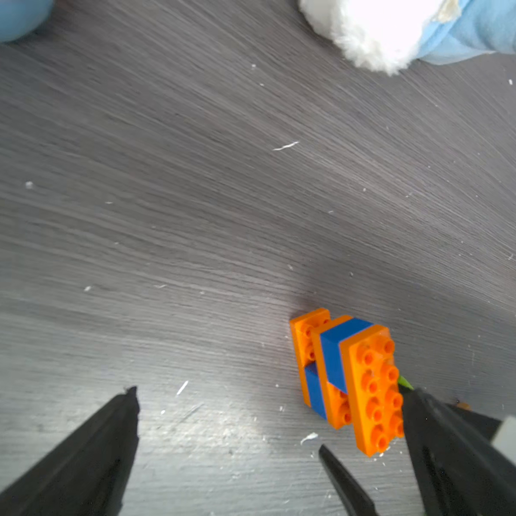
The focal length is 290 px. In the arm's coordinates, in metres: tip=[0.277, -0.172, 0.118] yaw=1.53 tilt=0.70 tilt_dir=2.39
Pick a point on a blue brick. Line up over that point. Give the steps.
Blue brick: pixel (312, 377)
Going straight down, the gripper lands at: (188, 340)
Gap right in the picture ≈ 0.082 m
Gap up in the picture ≈ -0.031 m
Picture right, in the arm's axes = (cos(yaw), sin(yaw)) = (cos(1.53), sin(1.53)) = (0.041, 0.999)
Picture up, in the arm's axes = (-sin(yaw), cos(yaw)) = (-0.999, 0.041)
Move = gap right × picture right + gap up × picture up = 0.082 × (0.041, 0.999) + (-0.031) × (-0.999, 0.041) = (0.034, 0.081) m
New position = tip + move = (0.277, -0.172) + (0.034, 0.081) = (0.311, -0.091) m
Distance to move = √(0.034² + 0.081²) = 0.088 m
Lined up to begin with (within 0.02 m)? 0.088 ≥ 0.02, so no
